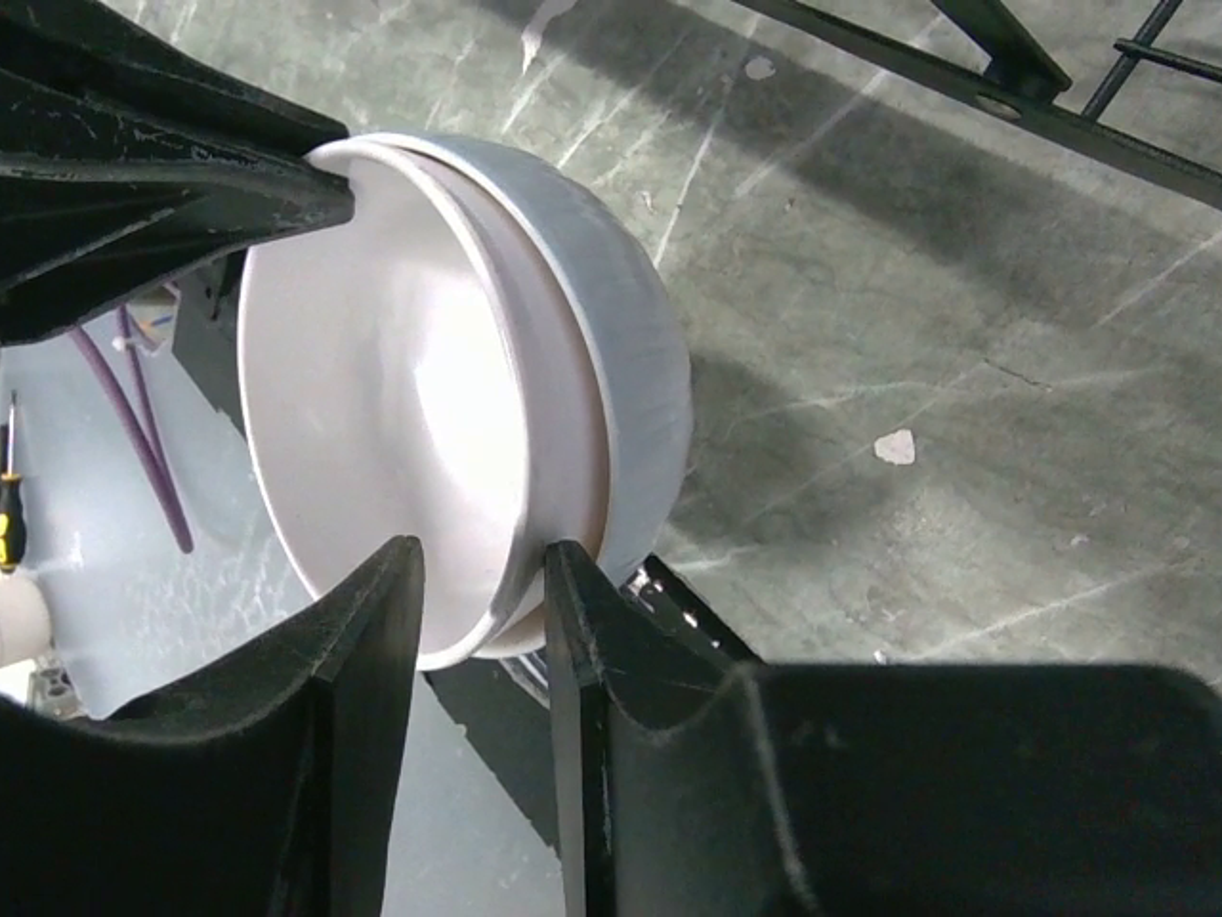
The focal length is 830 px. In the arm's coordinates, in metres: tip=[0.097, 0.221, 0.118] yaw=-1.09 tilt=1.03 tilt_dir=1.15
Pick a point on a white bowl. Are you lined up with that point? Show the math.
White bowl: pixel (417, 371)
Going straight down, the gripper lands at: (791, 484)
Error right in the image ~ -0.060 m
Error up in the image ~ 0.031 m
Image right, in the arm's axes = (cos(yaw), sin(yaw)) = (cos(-1.09), sin(-1.09)) = (0.462, -0.887)
Image up, in the arm's axes = (-sin(yaw), cos(yaw)) = (0.887, 0.462)
Move = error right * image right + error up * image up = -0.060 * (0.462, -0.887) + 0.031 * (0.887, 0.462) = (0.000, 0.068) m
Target = tip + move = (0.097, 0.221) + (0.000, 0.068) = (0.097, 0.289) m
Distance to move = sqrt(0.000**2 + 0.068**2) = 0.068 m
Lined up (within 0.02 m)? 0.068 >= 0.02, so no
